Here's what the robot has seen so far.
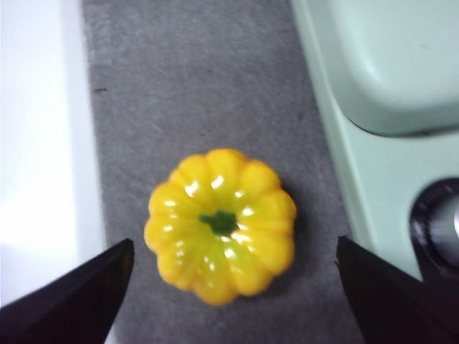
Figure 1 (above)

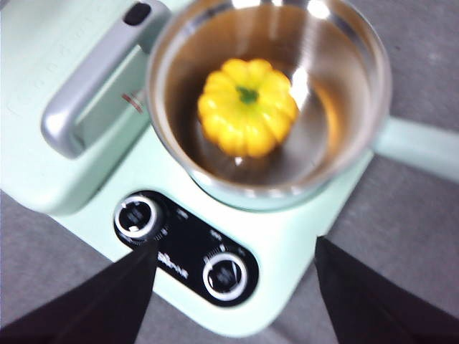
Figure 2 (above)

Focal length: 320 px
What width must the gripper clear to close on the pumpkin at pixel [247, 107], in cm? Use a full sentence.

The real width of the pumpkin at pixel [247, 107] is roughly 7.7cm.

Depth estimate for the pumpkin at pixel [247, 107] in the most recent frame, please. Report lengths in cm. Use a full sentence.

From the lens, the pumpkin at pixel [247, 107] in the most recent frame is about 24.1cm away.

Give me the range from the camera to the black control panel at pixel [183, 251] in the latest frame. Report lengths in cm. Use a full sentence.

The z-distance from the camera to the black control panel at pixel [183, 251] in the latest frame is 26.5cm.

